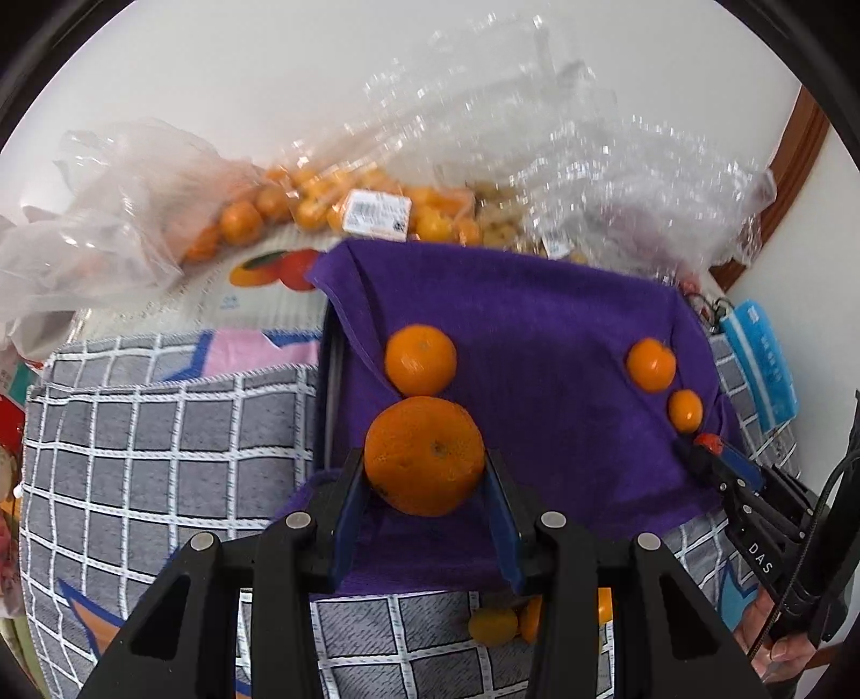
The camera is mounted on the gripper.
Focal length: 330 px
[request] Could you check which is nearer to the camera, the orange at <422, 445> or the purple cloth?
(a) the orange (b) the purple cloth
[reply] (a) the orange
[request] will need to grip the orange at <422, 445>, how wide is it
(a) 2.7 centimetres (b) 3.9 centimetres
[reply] (b) 3.9 centimetres
